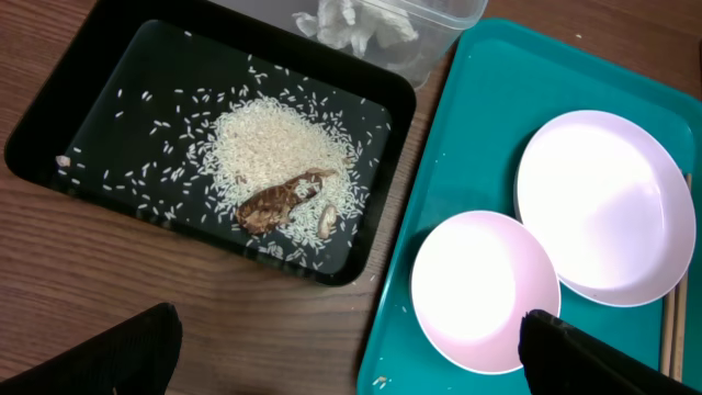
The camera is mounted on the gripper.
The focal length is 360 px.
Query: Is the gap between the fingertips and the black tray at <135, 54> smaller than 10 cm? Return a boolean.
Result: False
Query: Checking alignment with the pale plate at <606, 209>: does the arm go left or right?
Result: Right
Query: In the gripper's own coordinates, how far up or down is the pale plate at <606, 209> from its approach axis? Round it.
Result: 9 cm down
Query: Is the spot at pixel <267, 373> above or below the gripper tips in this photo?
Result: Below
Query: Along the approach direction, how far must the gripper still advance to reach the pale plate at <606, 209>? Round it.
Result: 24 cm
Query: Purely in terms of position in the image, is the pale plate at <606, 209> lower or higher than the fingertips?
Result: Higher
